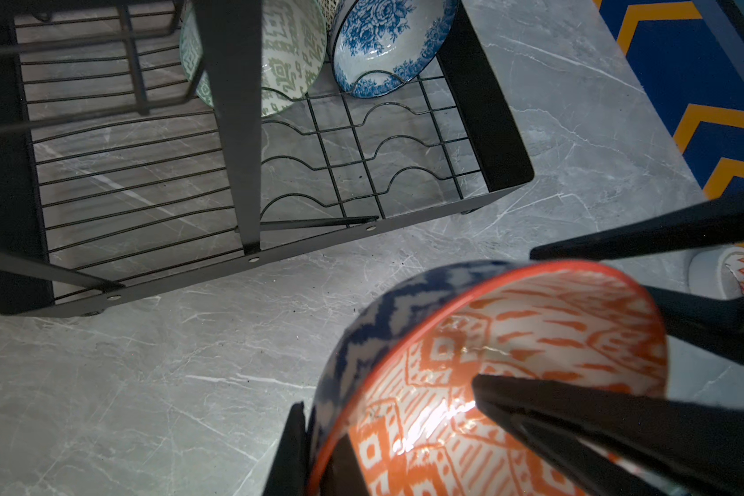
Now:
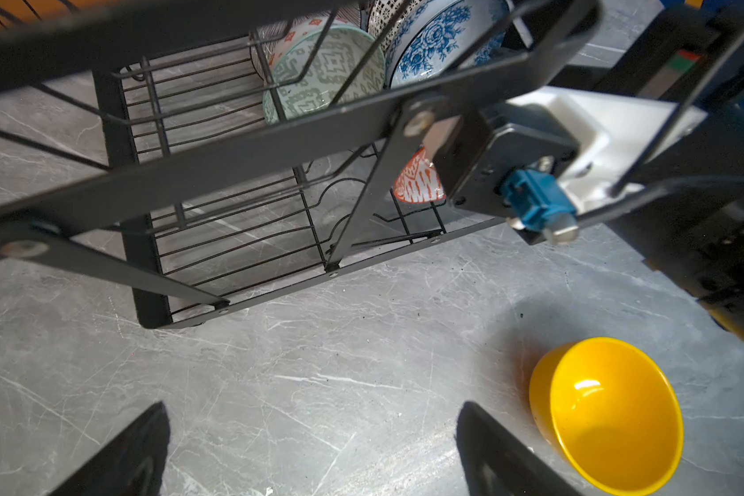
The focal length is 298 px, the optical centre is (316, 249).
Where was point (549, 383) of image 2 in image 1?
hidden
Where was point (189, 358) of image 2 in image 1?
[79, 354]
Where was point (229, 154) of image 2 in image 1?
moved
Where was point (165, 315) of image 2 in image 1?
[46, 300]
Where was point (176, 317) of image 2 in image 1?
[58, 302]
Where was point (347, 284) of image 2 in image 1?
[278, 274]
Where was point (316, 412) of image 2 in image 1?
[232, 417]
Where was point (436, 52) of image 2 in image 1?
[387, 31]
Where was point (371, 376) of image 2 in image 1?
[298, 376]
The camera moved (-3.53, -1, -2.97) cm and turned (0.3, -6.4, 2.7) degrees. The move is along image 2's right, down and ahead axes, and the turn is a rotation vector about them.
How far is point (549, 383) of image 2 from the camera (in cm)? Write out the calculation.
Match in image 1: hidden, so can't triangulate
Depth ≈ 24.5 cm
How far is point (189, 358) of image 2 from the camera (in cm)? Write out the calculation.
Match in image 1: (79, 354)
Lens distortion: small
With the camera's turn undone = (79, 354) rotated by (-0.3, 6.4, -2.7) degrees = (133, 357)
Shift in x = 133 - 189 = -56 px
Pixels from centre = 133 - 316 = -183 px
Depth = (focal length · move right - pixels from centre · move ahead) / shift = (298 · (-3.53) - (-183) · (-2.97)) / (-56) = (-1051.94 - 543.51) / (-56) = -1595.45 / (-56) = 28.5 cm
